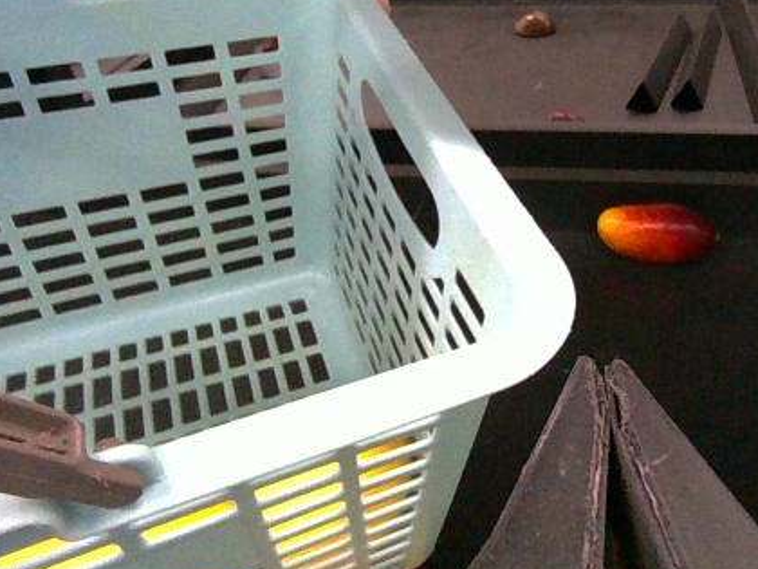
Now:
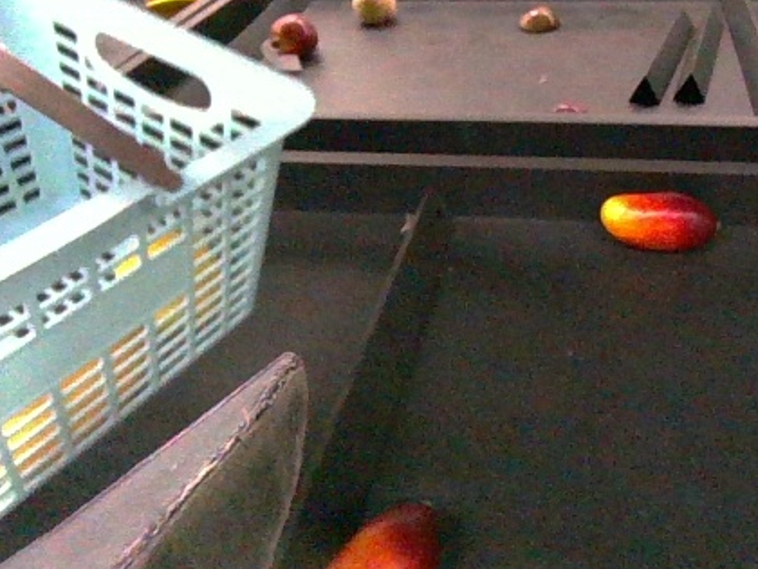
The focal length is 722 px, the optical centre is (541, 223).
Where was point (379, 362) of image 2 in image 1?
hidden
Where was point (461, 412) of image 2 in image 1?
hidden
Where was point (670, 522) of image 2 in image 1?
hidden
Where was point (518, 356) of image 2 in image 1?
hidden
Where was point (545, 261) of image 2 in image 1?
hidden
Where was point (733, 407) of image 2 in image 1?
[733, 427]
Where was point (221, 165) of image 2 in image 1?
moved
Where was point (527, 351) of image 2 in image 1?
hidden
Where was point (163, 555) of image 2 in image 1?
on the gripper
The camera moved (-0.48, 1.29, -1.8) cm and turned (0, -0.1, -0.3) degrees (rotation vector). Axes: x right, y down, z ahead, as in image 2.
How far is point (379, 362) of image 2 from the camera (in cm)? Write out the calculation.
Match in image 1: hidden, so can't triangulate
Depth ≈ 61.4 cm
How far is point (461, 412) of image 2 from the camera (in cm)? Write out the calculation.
Match in image 1: hidden, so can't triangulate
Depth ≈ 61.3 cm
